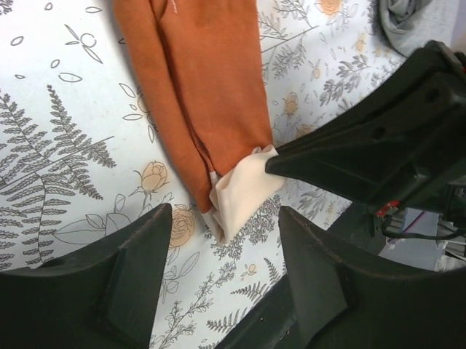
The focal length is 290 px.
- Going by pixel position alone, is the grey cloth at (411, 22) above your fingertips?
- Yes
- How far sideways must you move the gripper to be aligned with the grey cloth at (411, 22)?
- Right: 19.7 cm
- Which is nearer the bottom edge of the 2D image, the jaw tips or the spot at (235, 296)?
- The spot at (235, 296)
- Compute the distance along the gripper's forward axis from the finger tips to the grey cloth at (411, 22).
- 24.0 cm
